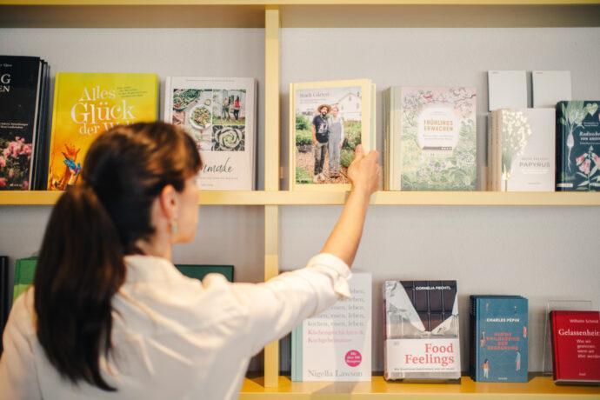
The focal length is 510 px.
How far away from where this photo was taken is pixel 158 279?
3.09 feet

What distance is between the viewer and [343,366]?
4.88 ft

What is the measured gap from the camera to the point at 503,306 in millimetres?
1512

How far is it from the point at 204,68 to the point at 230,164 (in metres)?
0.36

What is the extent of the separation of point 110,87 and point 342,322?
1003mm

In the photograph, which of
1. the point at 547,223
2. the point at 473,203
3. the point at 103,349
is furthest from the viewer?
the point at 547,223

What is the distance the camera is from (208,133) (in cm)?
157

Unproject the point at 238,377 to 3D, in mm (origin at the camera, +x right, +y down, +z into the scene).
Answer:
(-123, 355, 1022)

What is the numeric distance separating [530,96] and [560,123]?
0.22 m

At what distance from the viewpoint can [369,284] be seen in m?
1.52

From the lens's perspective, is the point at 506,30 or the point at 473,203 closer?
the point at 473,203

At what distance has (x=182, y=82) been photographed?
5.18 feet

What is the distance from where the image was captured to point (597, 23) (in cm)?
163

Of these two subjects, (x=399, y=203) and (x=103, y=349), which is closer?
(x=103, y=349)

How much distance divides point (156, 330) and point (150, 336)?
0.05 feet

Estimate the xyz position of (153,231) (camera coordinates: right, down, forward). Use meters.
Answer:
(-0.28, 0.06, 0.97)

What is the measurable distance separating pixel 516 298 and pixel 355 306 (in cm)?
48

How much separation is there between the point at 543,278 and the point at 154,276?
4.21 feet

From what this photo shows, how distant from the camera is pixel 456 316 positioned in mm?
1509

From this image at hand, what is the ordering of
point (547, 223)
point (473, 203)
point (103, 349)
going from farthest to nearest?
point (547, 223) > point (473, 203) > point (103, 349)

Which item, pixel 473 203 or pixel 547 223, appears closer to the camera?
pixel 473 203

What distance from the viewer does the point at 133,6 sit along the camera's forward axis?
1.47 metres

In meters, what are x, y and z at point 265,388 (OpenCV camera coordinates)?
(-0.10, 0.53, 1.45)
